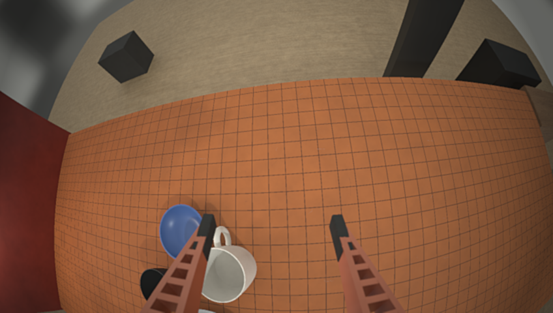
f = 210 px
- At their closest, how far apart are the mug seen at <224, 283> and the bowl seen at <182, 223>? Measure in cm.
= 1.7
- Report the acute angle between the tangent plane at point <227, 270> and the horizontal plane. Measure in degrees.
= 0
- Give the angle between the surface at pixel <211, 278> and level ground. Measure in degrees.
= 87
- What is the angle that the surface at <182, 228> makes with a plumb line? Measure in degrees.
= 90
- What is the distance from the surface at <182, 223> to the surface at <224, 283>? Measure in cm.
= 14.3
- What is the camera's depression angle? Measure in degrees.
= 70
